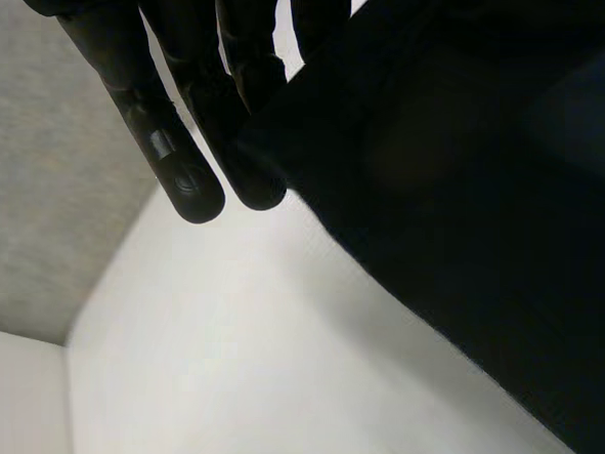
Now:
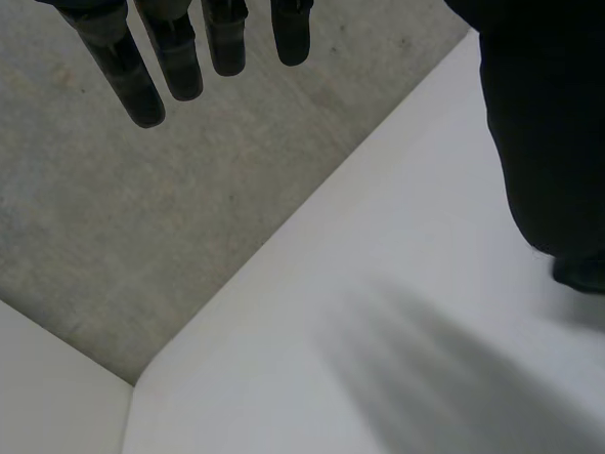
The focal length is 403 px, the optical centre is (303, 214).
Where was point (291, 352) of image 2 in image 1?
[224, 262]
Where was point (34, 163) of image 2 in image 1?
out of view
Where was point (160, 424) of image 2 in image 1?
[103, 372]
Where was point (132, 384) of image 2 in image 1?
[62, 345]
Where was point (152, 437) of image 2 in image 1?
[98, 386]
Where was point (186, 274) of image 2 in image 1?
[91, 215]
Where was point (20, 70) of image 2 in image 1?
out of view
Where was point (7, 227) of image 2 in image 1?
out of view
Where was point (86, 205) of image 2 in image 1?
out of view
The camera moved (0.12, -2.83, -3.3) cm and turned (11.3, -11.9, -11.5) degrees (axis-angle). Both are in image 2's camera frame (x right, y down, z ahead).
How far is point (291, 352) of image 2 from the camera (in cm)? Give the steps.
Same point in image 1: (224, 262)
Lens distortion: small
Corrected for the turn = (224, 262) rotated by (-11.3, 11.9, 11.5) degrees = (291, 334)
Disparity in y = 334 − 352 = -18 px
Pixels from centre = 334 − 214 = 120 px
Depth = (focal length × move down − pixels from centre × move ahead) ÷ disparity = (403 × (-2.83) − 120 × (-3.3)) ÷ (-18) = (-1140.49 − (-396)) ÷ (-18) = -744.49 ÷ (-18) = 41.4 cm
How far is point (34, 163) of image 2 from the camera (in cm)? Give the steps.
Same point in image 1: out of view, so can't triangulate
Estimated depth ≈ 60.6 cm
